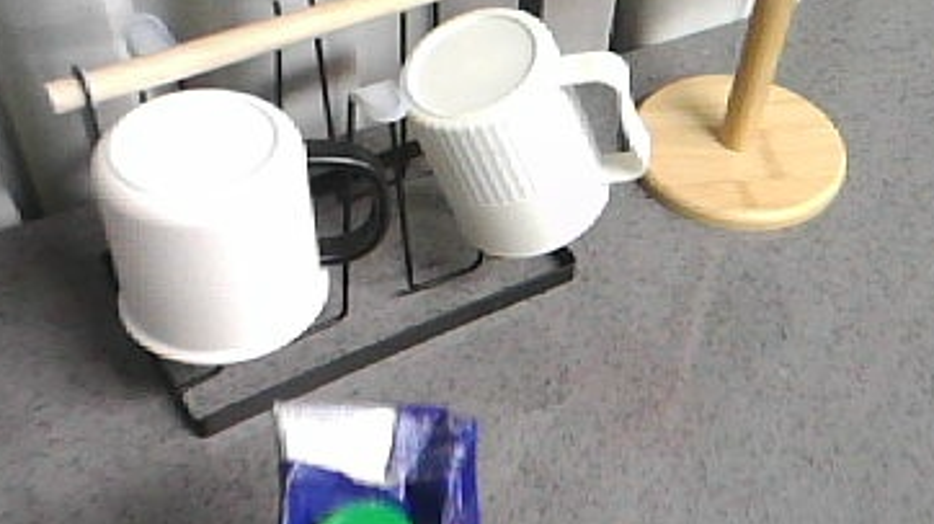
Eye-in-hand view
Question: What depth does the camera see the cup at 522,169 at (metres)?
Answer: 0.59

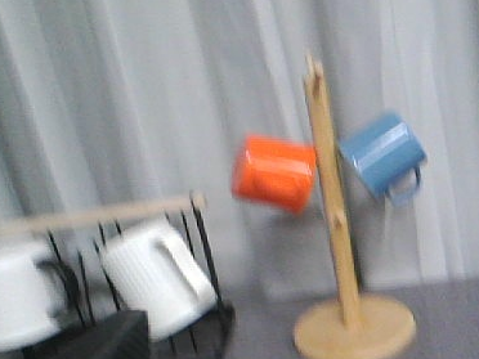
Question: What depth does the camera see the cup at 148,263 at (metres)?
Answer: 0.64

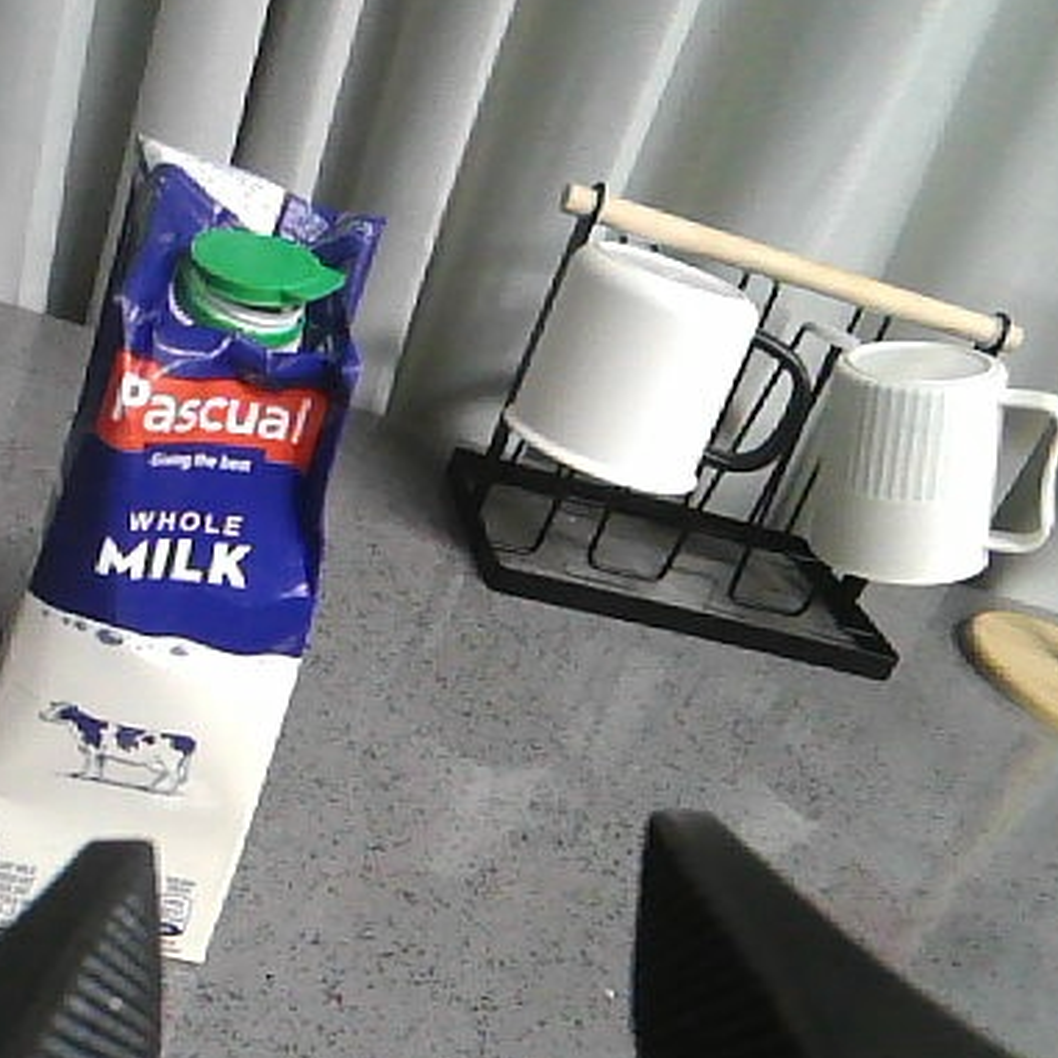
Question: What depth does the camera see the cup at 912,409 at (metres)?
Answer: 0.62

